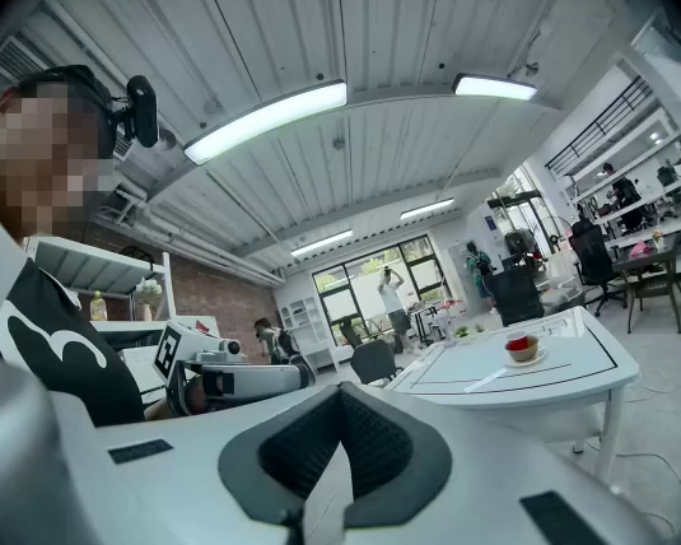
how far behind pixel (192,273), depth-wise, is pixel (359,218) (centimetres)?
Answer: ~150 cm.
Which of pixel (287,348) and pixel (357,313) is at the greater distance from the camera?
Answer: Pixel (357,313).
Compute the depth of pixel (437,148) in camera coordinates. Measure in centimetres.
Answer: ~243 cm.
Give me the difference in range between pixel (420,140) and pixel (178,178), the first being farther. Measure in centimetres.
Answer: ~89 cm.
